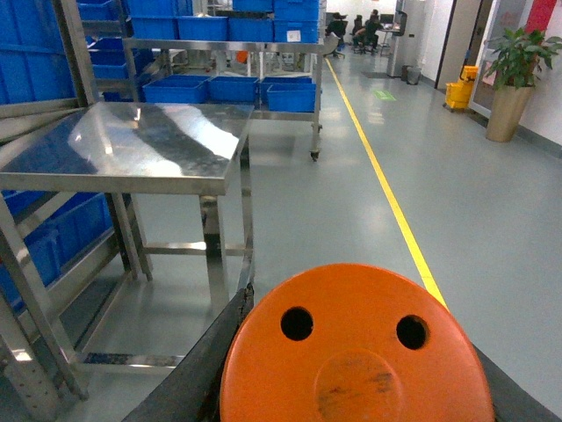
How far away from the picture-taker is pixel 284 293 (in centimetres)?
6.8

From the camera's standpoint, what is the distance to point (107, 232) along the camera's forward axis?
1.490 m

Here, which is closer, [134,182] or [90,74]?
[134,182]

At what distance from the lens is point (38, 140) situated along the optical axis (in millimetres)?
882

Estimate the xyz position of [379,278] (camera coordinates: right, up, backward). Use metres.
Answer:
(0.018, -0.011, -0.068)

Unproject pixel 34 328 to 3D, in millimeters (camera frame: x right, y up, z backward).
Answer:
(-778, -337, -1081)

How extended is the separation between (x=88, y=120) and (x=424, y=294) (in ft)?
3.920

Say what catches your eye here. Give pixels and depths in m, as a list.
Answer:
- orange cap (356,352): 0.064 m

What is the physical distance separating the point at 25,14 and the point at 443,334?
1.343 m

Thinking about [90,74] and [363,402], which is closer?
[363,402]

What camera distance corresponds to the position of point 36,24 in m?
1.030

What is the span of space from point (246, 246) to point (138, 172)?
0.817 m

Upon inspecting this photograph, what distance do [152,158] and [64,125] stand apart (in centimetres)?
39.0

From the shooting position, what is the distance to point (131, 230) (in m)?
1.458

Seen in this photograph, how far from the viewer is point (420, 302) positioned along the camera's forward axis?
6.7 cm

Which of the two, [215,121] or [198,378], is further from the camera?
[215,121]

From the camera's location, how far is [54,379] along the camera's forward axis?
1.164m

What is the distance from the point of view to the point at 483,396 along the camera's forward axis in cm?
6.1
